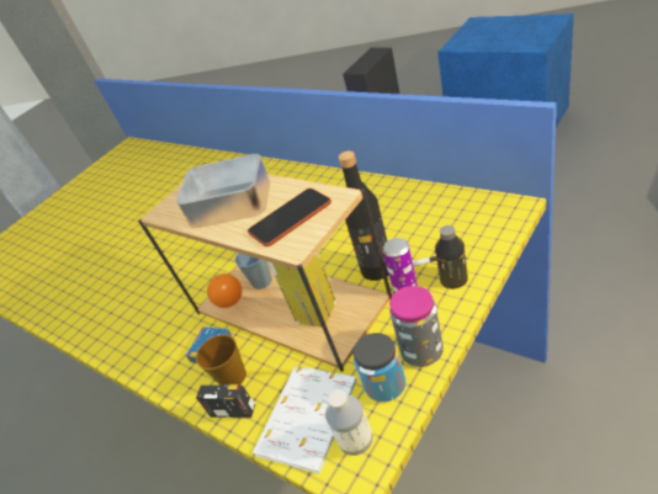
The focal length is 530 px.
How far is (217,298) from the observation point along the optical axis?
117.5cm

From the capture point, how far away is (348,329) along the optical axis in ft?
3.538

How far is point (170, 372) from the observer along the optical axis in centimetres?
113.3

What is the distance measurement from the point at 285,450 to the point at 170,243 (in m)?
0.785

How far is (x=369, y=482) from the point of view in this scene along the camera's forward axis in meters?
0.842

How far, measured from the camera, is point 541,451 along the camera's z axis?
1.435 metres

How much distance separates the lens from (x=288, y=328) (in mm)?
1123

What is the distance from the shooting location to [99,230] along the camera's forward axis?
1652 mm

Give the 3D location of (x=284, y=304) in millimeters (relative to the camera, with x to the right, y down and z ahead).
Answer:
(-100, 129, 1180)

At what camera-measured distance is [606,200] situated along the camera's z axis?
6.885 feet

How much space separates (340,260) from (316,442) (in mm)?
473

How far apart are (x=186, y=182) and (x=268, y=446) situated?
0.510 meters

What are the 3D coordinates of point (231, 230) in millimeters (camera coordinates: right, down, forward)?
(-176, -28, 963)

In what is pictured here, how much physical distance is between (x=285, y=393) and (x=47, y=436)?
1393 mm

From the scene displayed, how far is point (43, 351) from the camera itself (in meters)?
2.290

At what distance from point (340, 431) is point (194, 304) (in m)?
0.539

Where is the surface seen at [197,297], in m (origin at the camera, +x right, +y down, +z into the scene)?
(-0.320, 0.124, 1.296)

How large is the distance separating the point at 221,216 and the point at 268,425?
0.391 meters
